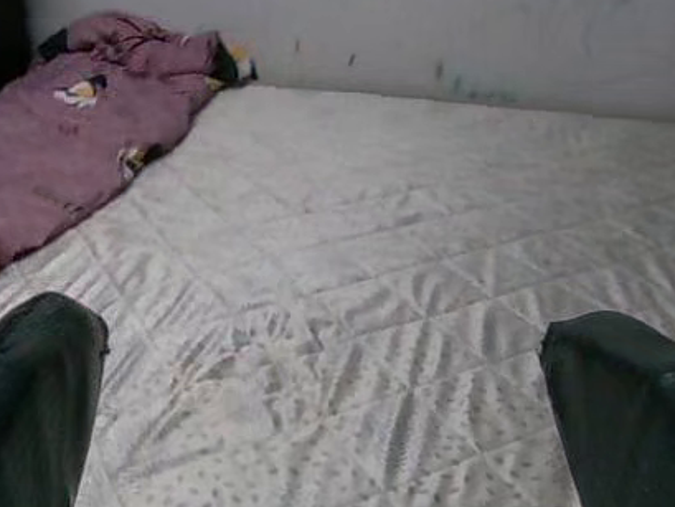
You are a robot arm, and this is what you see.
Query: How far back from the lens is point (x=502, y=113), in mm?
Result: 1381
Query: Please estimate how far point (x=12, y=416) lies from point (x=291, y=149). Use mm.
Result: 1137
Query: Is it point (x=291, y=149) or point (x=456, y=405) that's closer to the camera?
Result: point (x=456, y=405)
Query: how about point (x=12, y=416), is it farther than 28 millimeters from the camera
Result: Yes
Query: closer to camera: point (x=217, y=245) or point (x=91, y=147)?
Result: point (x=217, y=245)
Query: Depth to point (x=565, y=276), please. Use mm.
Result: 847
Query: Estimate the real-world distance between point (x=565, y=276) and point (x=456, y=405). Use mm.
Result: 294
